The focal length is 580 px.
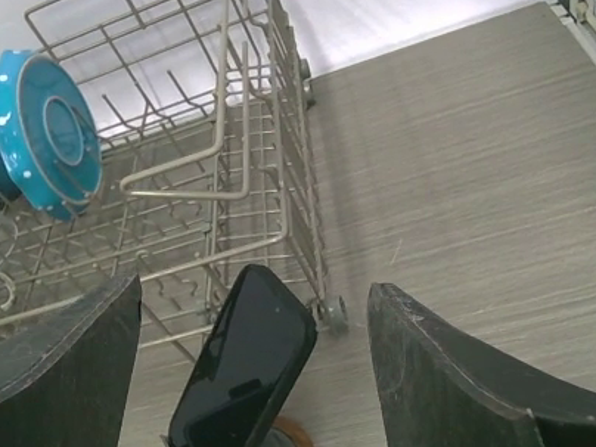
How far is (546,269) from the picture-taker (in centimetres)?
47.6

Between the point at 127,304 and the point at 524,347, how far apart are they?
0.378 m

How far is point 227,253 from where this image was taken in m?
0.378

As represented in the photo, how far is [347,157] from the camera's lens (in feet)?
2.090

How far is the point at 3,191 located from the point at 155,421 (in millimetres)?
371

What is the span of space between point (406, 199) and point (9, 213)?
0.482 m

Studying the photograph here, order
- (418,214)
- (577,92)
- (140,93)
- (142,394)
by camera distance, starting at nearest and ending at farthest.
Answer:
(142,394)
(418,214)
(577,92)
(140,93)

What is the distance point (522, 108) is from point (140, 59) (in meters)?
0.473

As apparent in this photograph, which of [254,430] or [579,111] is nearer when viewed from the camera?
[254,430]

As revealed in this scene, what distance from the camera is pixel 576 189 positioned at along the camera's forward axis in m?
0.516

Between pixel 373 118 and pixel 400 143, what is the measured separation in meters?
0.059

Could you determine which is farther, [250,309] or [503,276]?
[503,276]

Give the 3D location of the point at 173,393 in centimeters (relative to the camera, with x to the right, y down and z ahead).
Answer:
(-11.2, 15.2, 51.0)

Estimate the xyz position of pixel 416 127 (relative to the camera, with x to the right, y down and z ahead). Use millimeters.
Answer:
(127, -104, 633)

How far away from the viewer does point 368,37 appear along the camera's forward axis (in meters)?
0.755

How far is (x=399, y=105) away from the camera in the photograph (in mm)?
664

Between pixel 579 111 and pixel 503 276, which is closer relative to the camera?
pixel 503 276

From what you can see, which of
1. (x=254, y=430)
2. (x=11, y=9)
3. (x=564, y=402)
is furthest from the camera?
(x=11, y=9)

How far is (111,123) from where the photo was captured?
0.818 meters

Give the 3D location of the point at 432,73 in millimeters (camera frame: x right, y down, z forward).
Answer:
(156, -175, 684)

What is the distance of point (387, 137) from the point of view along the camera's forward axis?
63.5cm

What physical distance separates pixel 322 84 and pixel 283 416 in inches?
17.12

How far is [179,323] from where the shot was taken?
0.561 m
